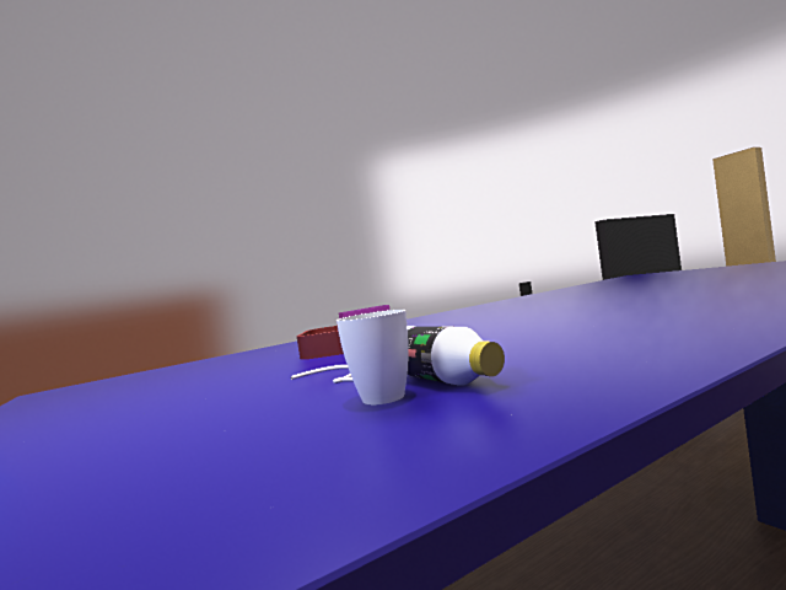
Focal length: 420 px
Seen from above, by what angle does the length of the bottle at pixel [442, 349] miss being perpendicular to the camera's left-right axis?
About 32°

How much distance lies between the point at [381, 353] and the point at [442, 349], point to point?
About 0.058 m

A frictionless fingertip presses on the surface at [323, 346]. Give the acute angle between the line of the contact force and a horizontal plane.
About 0°

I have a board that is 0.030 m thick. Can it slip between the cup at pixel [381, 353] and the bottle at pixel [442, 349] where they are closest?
Nope

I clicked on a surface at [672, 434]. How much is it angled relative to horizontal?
About 90°

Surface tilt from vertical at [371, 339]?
About 4°

